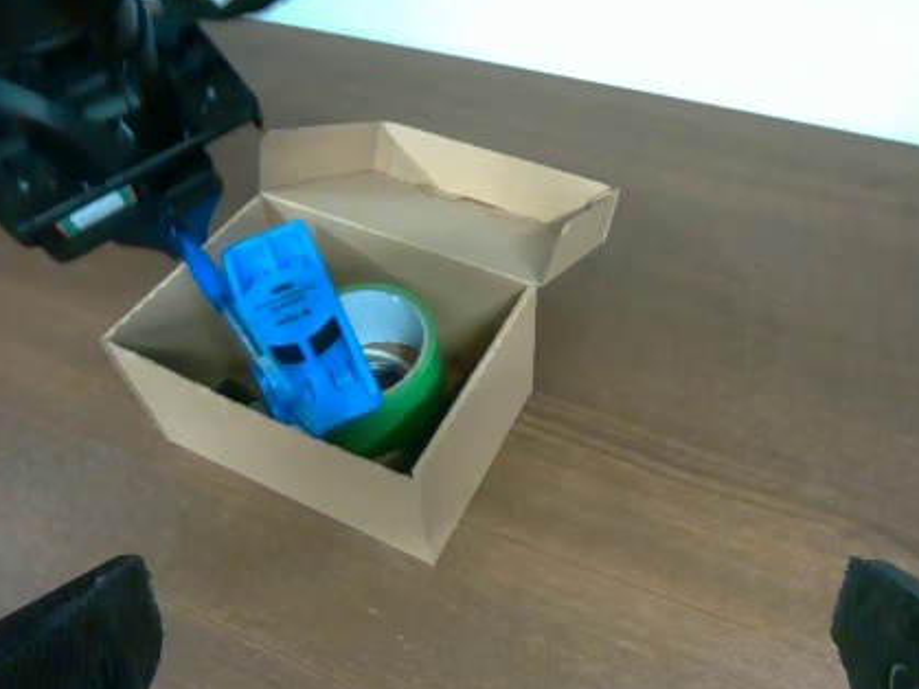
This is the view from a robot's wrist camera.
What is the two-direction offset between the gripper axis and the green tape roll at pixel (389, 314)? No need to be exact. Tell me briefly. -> Move 3 in left and 4 in down.
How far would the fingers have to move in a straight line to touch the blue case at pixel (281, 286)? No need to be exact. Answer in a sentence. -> The straight-line distance between the gripper tips and the blue case at pixel (281, 286) is 13 in.
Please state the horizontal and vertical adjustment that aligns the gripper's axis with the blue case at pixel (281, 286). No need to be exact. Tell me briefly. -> Move the gripper 5 in left and 3 in down.
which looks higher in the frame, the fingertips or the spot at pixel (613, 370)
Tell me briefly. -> The spot at pixel (613, 370) is higher in the frame.
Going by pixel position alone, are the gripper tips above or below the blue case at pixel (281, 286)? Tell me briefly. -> In the photo, the gripper tips are below the blue case at pixel (281, 286).
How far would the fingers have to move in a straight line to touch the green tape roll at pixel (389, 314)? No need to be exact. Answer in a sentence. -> The straight-line distance between the gripper tips and the green tape roll at pixel (389, 314) is 14 in.
